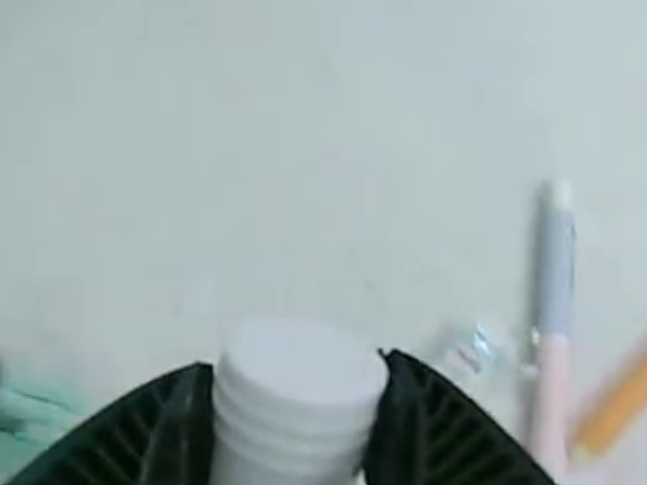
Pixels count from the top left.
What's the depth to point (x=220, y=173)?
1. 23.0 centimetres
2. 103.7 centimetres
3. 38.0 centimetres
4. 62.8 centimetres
3
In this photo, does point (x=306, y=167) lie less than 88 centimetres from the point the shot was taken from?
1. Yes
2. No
1
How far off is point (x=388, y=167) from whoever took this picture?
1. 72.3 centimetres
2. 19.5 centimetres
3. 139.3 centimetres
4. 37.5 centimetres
4
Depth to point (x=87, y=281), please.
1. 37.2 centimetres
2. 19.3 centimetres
1
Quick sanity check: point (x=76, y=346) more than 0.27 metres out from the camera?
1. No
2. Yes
2
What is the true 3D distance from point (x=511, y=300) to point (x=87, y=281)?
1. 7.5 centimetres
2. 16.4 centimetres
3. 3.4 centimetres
2
